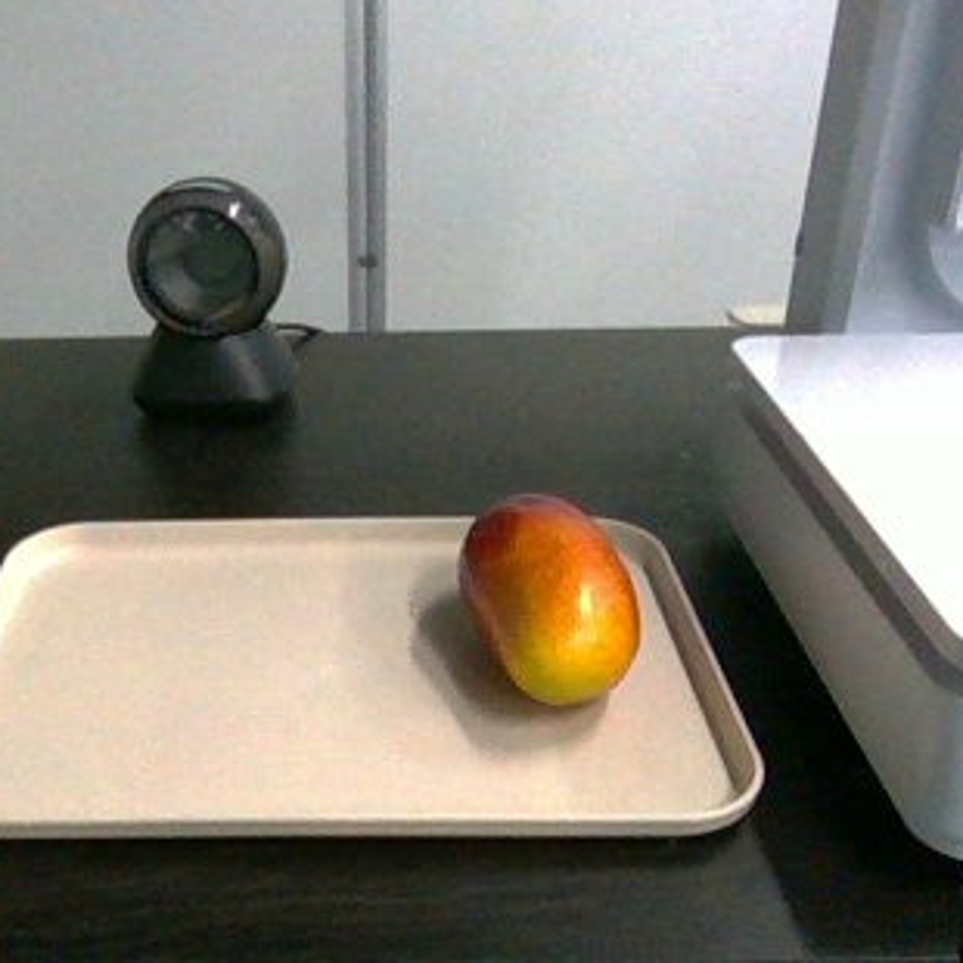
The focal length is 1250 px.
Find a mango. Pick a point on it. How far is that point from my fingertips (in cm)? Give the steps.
Where the fingertips would meet: at (445, 900), depth ≈ 10.0 cm
Mango: at (545, 588), depth ≈ 45.8 cm
Ahead = object depth - fingertip depth = 45.8 - 10.0 = 35.8 cm
Right of the fingertips ≈ 6.7 cm
Down from the fingertips ≈ -3.4 cm
Straight-line distance = √(ahead² + right² + down²) = √(35.8² + 6.7² + (-3.4)²) = 36.6 cm
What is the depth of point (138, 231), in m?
0.699
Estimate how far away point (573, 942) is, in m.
0.379
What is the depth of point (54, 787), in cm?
44.5
